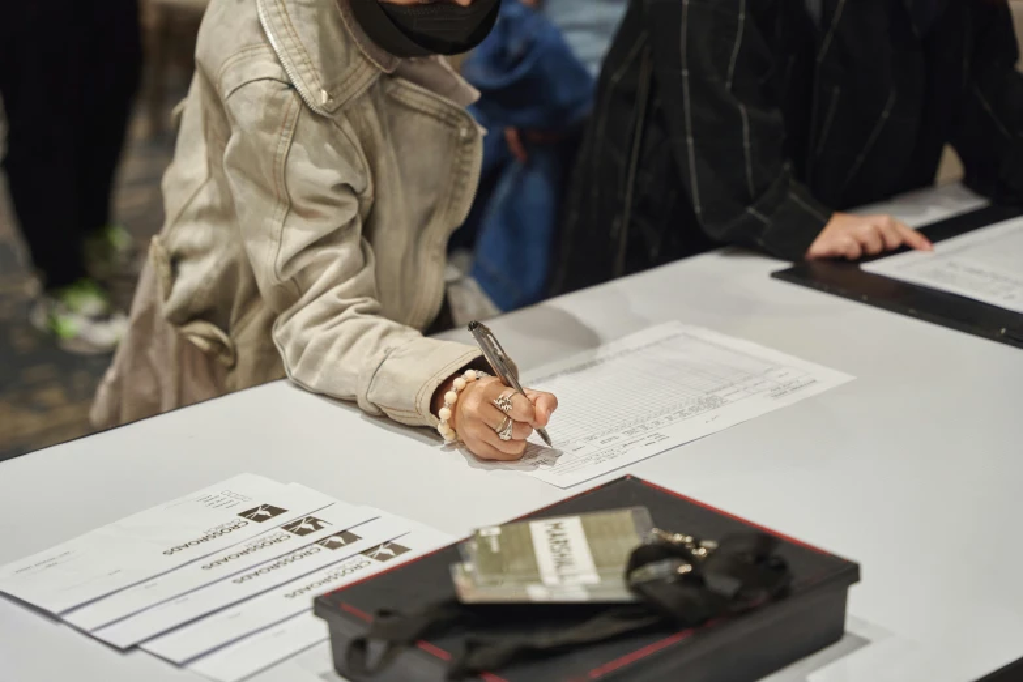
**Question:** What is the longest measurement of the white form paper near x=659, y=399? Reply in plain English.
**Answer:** That's around 0.3 metres.

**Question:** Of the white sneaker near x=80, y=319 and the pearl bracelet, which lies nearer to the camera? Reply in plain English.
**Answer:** The pearl bracelet.

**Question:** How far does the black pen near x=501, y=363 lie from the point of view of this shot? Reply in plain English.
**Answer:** Somewhere near 1.6 metres.

